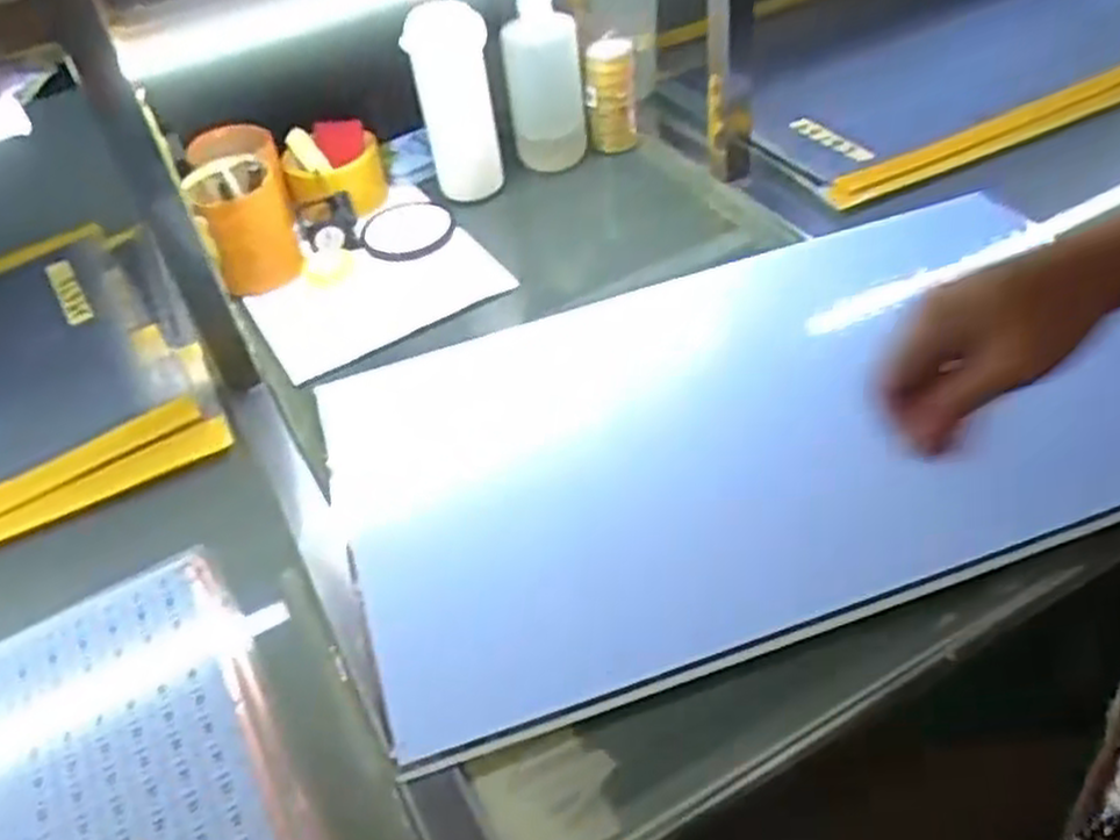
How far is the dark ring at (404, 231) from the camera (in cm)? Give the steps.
Opposite edges: (356, 242), (456, 220)
Physical span: about 10.1 cm
Span in pixels = sqrt((456 - 356)^2 + (242 - 220)^2) = 102 px
Focal length: about 920 px
Distance from the camera = focal length * physical span / span in pixels = 920 * 10.1 / 102 = 91.1 cm
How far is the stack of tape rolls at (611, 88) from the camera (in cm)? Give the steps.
Opposite edges: (607, 35), (615, 154)
Physical span: about 12.6 cm
Span in pixels = sqrt((615 - 607)^2 + (154 - 35)^2) = 119 px
Distance from the camera = focal length * physical span / span in pixels = 920 * 12.6 / 119 = 97.4 cm
